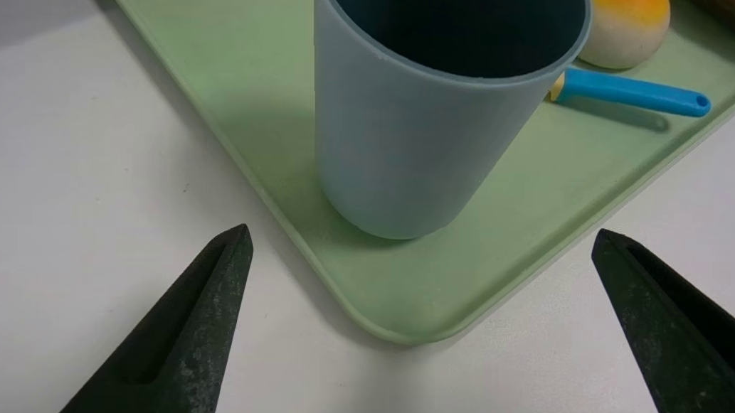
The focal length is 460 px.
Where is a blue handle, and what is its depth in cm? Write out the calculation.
Pixel: (608, 87)
Edges: (563, 84), (709, 100)
Size in pixels = sqrt((709 - 563)**2 + (100 - 84)**2) = 147 px
Real size ~ 7.6 cm
Distance from the camera = focal length * real size / size in pixels = 460 * 7.6 / 147 = 23.8 cm
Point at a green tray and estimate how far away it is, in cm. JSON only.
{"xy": [415, 286], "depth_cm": 19.3}
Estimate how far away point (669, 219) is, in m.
0.227
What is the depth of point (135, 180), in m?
0.195
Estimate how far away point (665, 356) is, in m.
0.093
